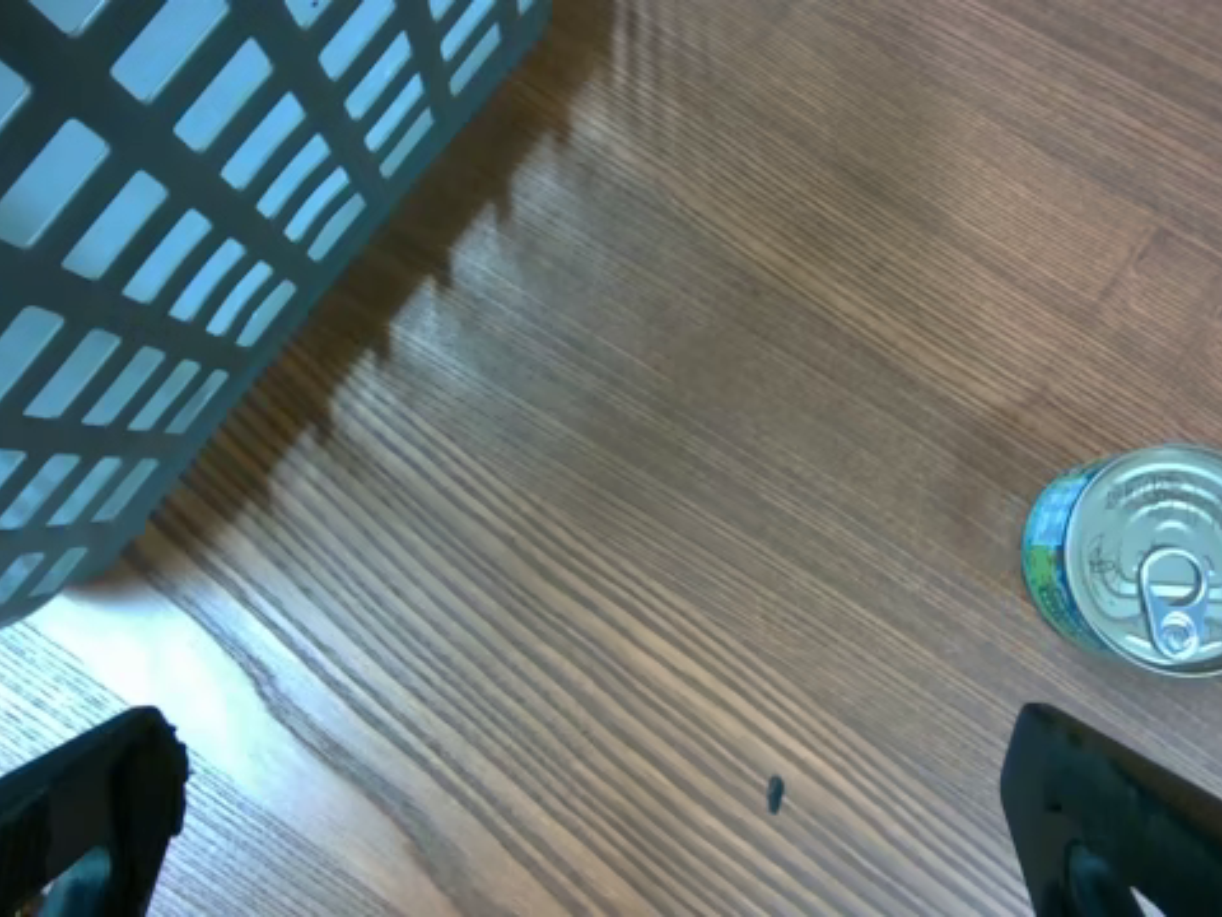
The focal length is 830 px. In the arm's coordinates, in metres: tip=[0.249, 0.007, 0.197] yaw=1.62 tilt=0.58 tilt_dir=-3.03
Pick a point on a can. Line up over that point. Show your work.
Can: at (1162, 546)
Going straight down, the gripper lands at: (611, 622)
Error right in the picture ~ 0.180 m
Error up in the picture ~ 0.029 m
Picture right, in the arm's axes = (cos(yaw), sin(yaw)) = (cos(1.62), sin(1.62)) = (-0.049, 0.999)
Picture up, in the arm's axes = (-sin(yaw), cos(yaw)) = (-0.999, -0.049)
Move = error right * picture right + error up * picture up = 0.180 * (-0.049, 0.999) + 0.029 * (-0.999, -0.049) = (-0.038, 0.178) m
New position = tip + move = (0.249, 0.007) + (-0.038, 0.178) = (0.211, 0.185) m
Distance to move = sqrt((-0.038)**2 + 0.178**2) = 0.182 m
Already lined up (within 0.02 m)? 0.182 >= 0.02, so no
